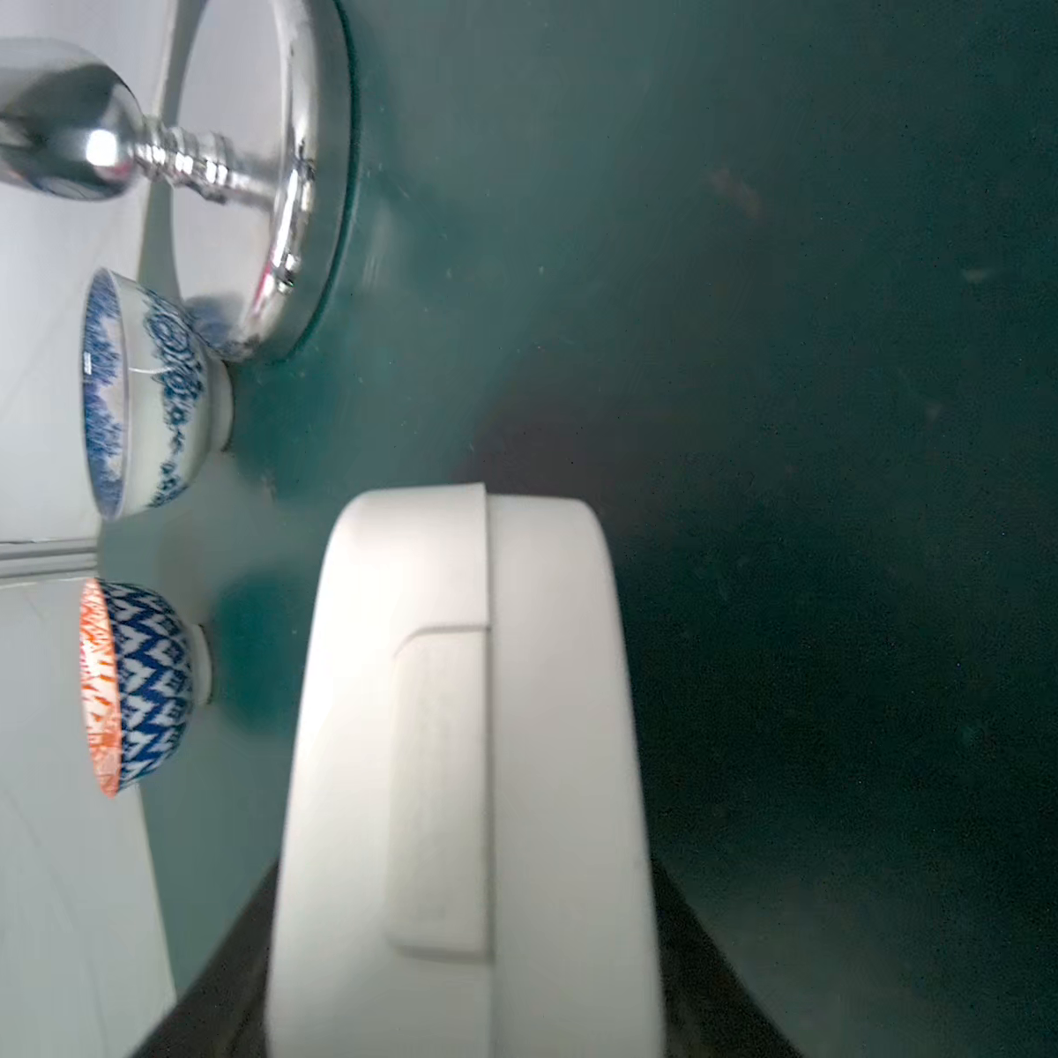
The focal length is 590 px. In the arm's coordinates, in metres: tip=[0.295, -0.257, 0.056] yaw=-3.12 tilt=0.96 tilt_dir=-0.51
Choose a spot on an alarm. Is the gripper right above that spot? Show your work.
Alarm: pixel (451, 733)
Spot straight below the gripper: (648, 760)
Offset right in the image ~ 0.022 m, ignoring height (the point only appears left of the landing spot because of the viewpoint)
Offset up in the image ~ 0.030 m
Image right, in the arm's axes = (cos(yaw), sin(yaw)) = (cos(-3.12), sin(-3.12)) = (-1.000, -0.022)
Image up, in the arm's axes = (-sin(yaw), cos(yaw)) = (0.022, -1.000)
Move = offset right * image right + offset up * image up = 0.022 * (-1.000, -0.022) + 0.030 * (0.022, -1.000) = (-0.021, -0.030) m
Goal = tip + move = (0.295, -0.257) + (-0.021, -0.030) = (0.274, -0.287) m
Length of the move = sqrt((-0.021)**2 + (-0.030)**2) = 0.037 m
Lined up (within 0.02 m)? 0.037 >= 0.02, so no
